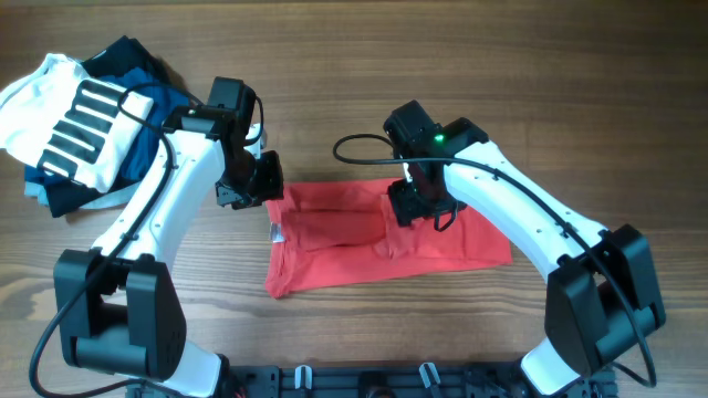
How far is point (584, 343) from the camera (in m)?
0.444
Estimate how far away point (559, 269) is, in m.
0.439
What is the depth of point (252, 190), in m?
0.732
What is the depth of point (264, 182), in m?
0.741
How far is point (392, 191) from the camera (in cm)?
78.3
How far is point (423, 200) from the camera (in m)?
0.723
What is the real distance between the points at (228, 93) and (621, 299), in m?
0.507
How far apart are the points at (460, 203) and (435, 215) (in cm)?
4.2
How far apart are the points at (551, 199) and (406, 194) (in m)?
0.288
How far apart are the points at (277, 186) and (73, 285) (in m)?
0.346
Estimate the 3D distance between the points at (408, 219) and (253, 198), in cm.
23.1
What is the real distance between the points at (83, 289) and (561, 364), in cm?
49.5
